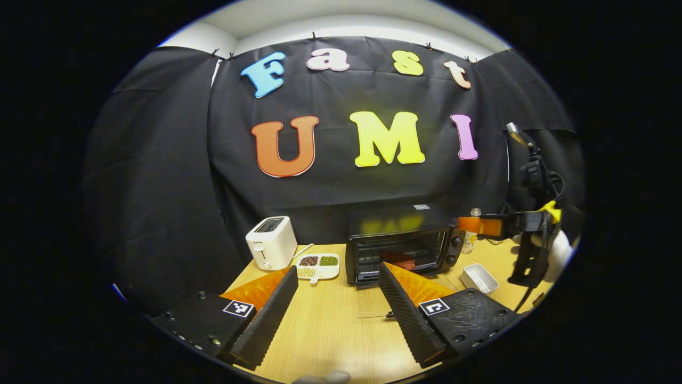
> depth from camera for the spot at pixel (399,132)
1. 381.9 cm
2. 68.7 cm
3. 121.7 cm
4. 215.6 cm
2. 68.7 cm
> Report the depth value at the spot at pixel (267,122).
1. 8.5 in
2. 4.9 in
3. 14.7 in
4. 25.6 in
4. 25.6 in
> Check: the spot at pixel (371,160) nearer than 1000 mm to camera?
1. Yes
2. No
1. Yes
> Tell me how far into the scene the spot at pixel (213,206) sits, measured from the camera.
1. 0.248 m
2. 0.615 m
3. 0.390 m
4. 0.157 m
2. 0.615 m
